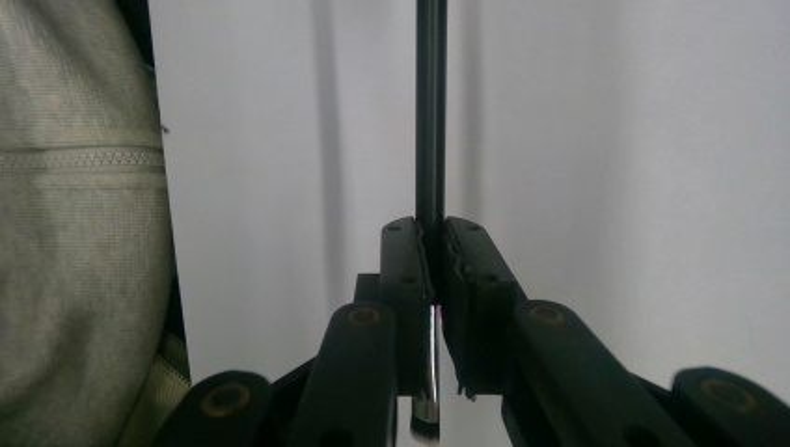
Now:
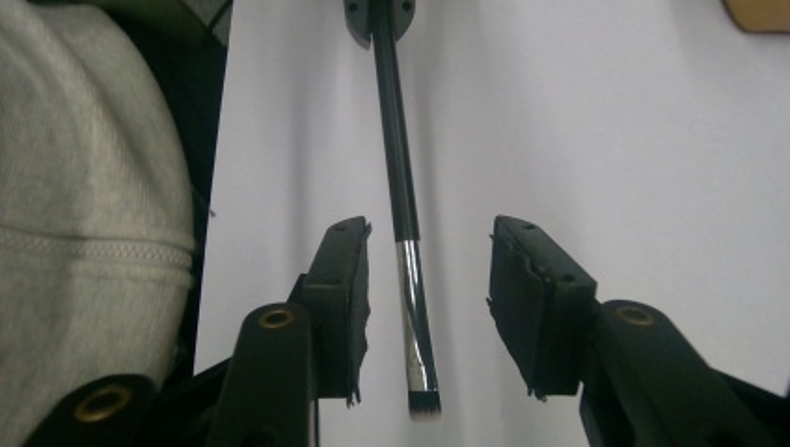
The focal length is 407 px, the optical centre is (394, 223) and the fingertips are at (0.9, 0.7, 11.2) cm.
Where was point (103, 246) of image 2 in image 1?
[63, 157]
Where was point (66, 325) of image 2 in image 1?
[53, 240]
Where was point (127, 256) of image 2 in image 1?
[91, 164]
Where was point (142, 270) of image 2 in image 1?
[112, 178]
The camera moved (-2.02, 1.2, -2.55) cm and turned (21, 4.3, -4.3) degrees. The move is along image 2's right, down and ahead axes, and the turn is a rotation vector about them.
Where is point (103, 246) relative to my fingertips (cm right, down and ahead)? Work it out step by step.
Same point in image 1: (63, 157)
Lens distortion: small
With the camera's turn undone = (63, 157) rotated by (-21, -4.3, 4.3) degrees = (11, 281)
Shift in x = 11 − 103 = -92 px
Pixels from centre = 11 − 394 = -383 px
Depth = (focal length × move right − pixels from centre × move ahead) ÷ shift = (407 × (-2.02) − (-383) × (-2.55)) ÷ (-92) = (-822.14 − 976.65) ÷ (-92) = -1798.79 ÷ (-92) = 19.6 cm
Right of the camera ≈ -14.2 cm
Down from the camera ≈ 1.1 cm
Offset = (right, down, depth) − fingertips = (-14.2, 1.1, 19.6) − (0.9, 0.7, 11.2) = (-15.1, 0.4, 8.4) cm
Between the fingers? no
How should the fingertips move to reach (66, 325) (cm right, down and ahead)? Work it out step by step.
Same point in image 1: (53, 240)
Lens distortion: small
With the camera's turn undone = (53, 240) rotated by (-21, -4.3, 4.3) degrees = (-40, 374)
Shift in x = -40 − 66 = -106 px
Pixels from centre = -40 − 394 = -434 px
Depth = (focal length × move right − pixels from centre × move ahead) ÷ shift = (407 × (-2.02) − (-434) × (-2.55)) ÷ (-106) = (-822.14 − 1106.7) ÷ (-106) = -1928.84 ÷ (-106) = 18.2 cm
Right of the camera ≈ -14.9 cm
Down from the camera ≈ 4.6 cm
Offset = (right, down, depth) − fingertips = (-14.9, 4.6, 18.2) − (0.9, 0.7, 11.2) = (-15.8, 3.9, 7.0) cm
Between the fingers? no
